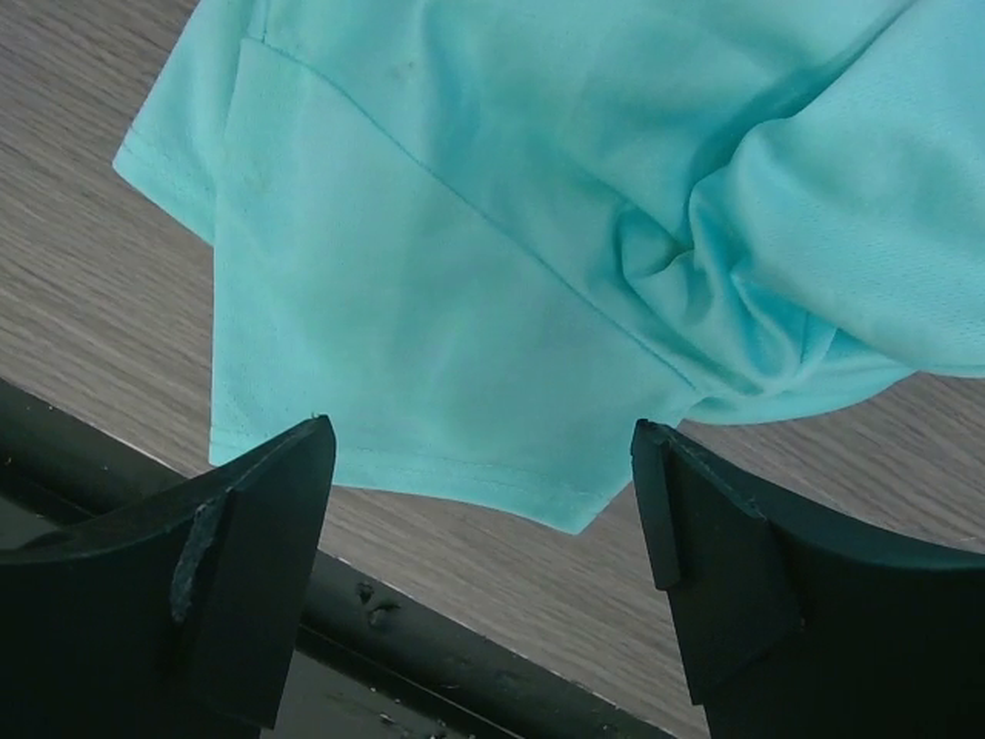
<question>At what distance from the camera does the black rail @ x=387, y=615 appear?</question>
<answer>It's roughly 23.3 cm from the lens.</answer>
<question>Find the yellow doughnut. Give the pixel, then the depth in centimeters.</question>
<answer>I can't spot any yellow doughnut.</answer>
